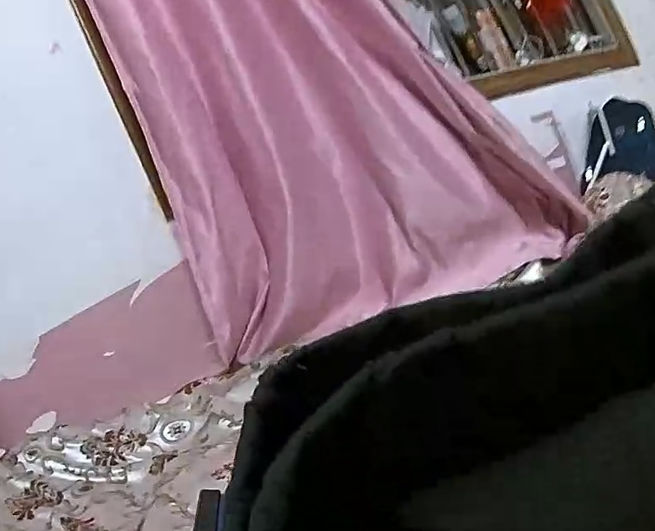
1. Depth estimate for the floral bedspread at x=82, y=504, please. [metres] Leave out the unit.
0.89
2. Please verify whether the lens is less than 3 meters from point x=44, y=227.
Yes.
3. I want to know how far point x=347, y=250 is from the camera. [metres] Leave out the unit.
1.42
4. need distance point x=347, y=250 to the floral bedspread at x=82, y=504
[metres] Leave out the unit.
0.93
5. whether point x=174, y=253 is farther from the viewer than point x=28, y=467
Yes.
